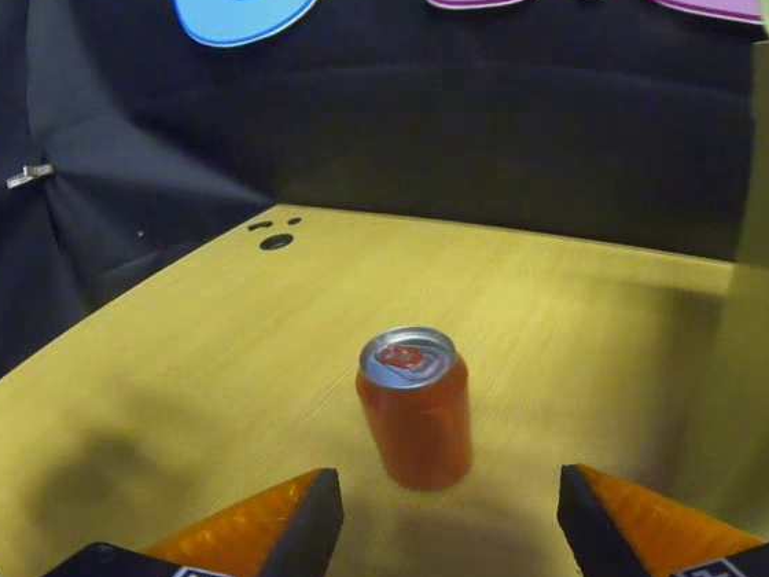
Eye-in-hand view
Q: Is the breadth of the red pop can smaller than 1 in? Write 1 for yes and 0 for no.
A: 0
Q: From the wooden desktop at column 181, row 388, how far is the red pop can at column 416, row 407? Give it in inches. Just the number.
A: 11.4
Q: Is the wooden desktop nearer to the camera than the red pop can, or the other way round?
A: red pop can
